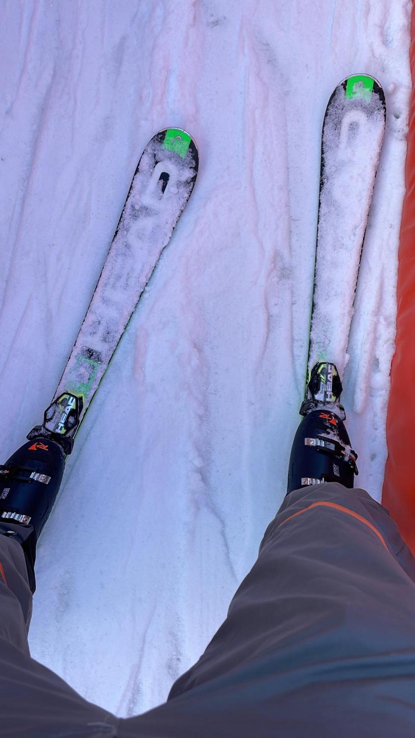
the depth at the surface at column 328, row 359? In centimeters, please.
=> about 97.2 cm
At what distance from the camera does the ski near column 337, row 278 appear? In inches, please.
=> about 38.8 in
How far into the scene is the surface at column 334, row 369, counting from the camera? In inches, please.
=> about 38.0 in
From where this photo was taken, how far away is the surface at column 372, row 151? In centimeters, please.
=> about 100.1 cm
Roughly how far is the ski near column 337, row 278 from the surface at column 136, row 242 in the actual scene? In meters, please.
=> about 0.326 m
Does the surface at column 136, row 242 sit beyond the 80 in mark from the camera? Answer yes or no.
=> no
